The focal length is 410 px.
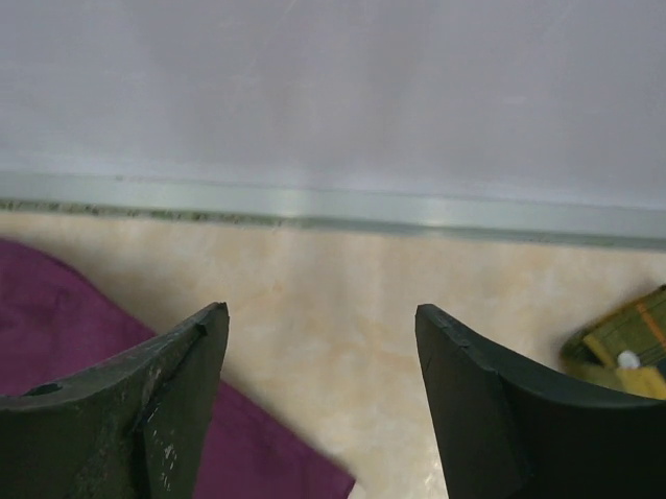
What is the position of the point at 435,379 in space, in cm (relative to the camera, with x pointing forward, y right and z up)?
(12.1, 3.1, -3.9)

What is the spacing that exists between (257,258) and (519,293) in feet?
0.553

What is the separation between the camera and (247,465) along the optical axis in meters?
0.230

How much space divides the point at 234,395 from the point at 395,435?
0.097 m

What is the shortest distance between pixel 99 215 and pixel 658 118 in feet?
1.056

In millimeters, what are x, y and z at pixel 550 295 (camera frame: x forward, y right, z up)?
(259, 139, -30)

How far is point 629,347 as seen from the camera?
9.04 inches

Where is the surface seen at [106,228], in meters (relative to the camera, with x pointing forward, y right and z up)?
(0.268, -0.149, 0.014)

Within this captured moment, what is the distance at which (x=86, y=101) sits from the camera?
0.693 feet

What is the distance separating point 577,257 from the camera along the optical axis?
10.52 inches

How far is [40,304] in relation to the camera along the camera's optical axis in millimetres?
252

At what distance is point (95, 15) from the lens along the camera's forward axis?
155mm

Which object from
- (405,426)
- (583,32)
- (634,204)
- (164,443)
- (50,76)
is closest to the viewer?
(164,443)

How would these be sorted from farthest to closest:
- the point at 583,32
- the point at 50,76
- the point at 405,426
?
the point at 405,426, the point at 50,76, the point at 583,32

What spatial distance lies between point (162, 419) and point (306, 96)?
0.505 feet

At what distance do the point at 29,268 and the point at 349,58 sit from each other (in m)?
0.235

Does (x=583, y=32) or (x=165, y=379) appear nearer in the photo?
(x=165, y=379)

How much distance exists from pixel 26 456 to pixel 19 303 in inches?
10.04

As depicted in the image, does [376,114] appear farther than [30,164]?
No

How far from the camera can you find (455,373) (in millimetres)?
103

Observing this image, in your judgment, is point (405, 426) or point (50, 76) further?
point (405, 426)

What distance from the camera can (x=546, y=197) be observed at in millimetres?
268

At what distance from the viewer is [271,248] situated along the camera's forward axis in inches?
10.43
